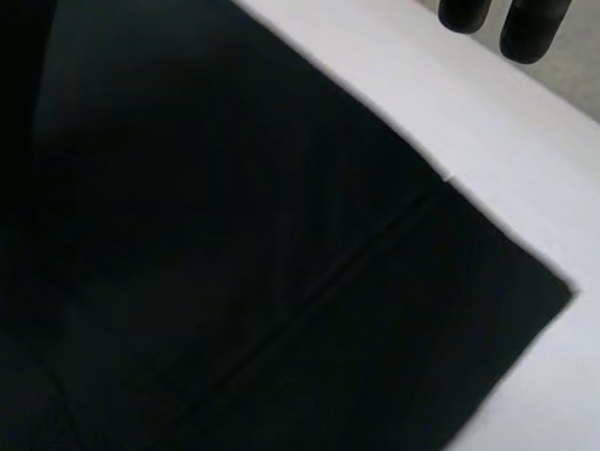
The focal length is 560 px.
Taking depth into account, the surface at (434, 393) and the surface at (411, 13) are 57.1 cm apart.
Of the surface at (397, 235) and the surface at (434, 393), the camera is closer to the surface at (434, 393).
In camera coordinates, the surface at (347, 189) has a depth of 23.6 cm.
